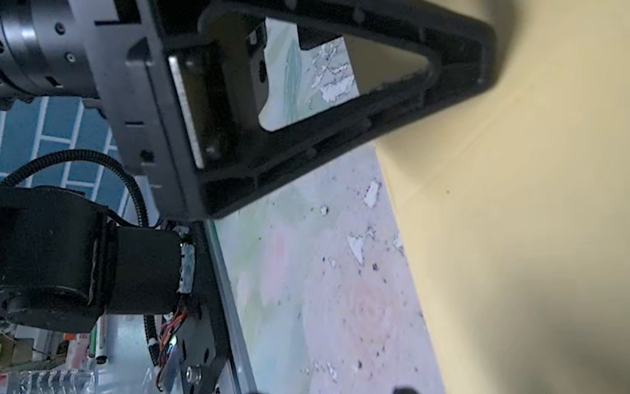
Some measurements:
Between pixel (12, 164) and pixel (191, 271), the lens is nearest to pixel (191, 271).
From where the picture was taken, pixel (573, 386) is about 10.1 cm away.
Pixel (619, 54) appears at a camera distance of 9.6 cm.
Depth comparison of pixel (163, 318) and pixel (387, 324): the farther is pixel (163, 318).
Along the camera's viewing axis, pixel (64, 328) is 36.6 cm out.
